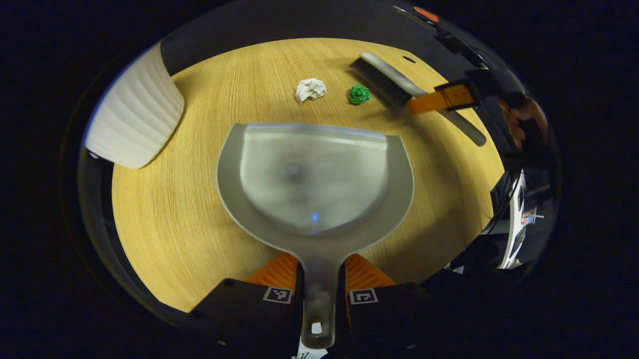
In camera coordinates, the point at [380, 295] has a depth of 6 centimetres.
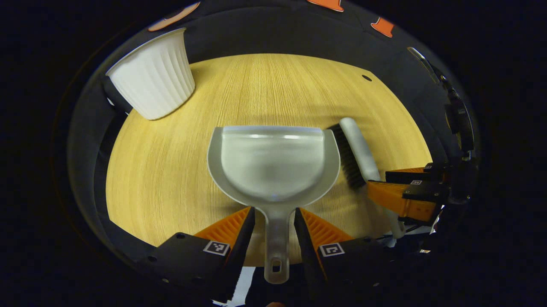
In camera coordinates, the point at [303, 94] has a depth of 26 centimetres.
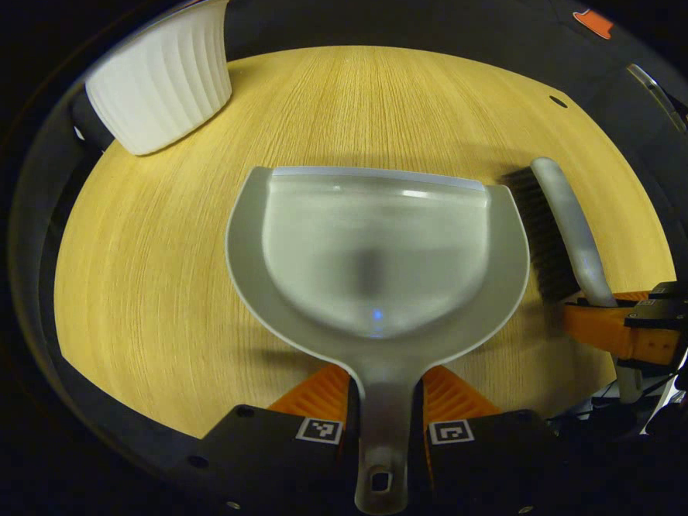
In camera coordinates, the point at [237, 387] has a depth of 14 centimetres.
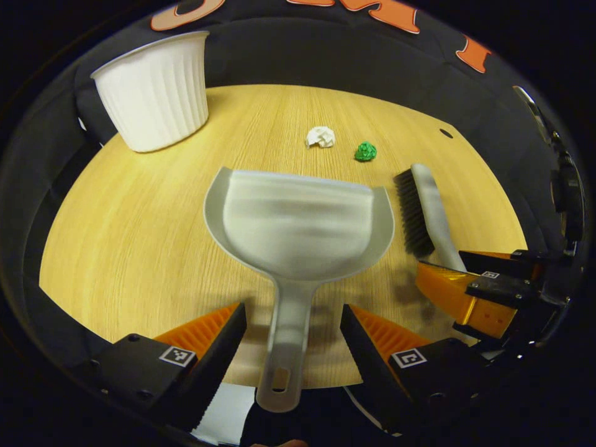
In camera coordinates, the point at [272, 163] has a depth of 27 centimetres.
